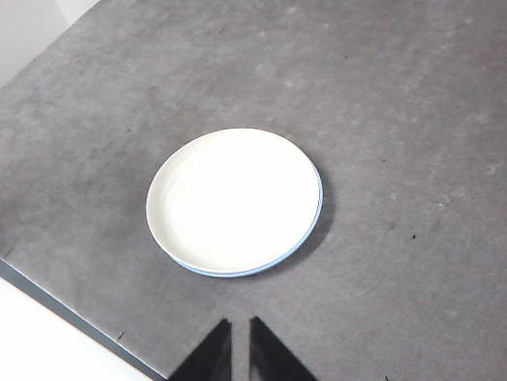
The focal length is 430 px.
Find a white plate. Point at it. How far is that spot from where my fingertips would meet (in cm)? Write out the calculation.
Where the fingertips would meet: pixel (242, 332), depth ≈ 12.3 cm
White plate: pixel (234, 202), depth ≈ 51.8 cm
Forward = object depth - fingertip depth = 51.8 - 12.3 = 39.5 cm
Right of the fingertips ≈ -0.6 cm
Down from the fingertips ≈ -6.2 cm
Straight-line distance = sqrt(forward^2 + right^2 + down^2) = sqrt(39.5^2 + (-0.6)^2 + (-6.2)^2) = 40.0 cm
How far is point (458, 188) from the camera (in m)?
0.467
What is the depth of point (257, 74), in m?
0.647
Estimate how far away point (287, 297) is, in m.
0.447
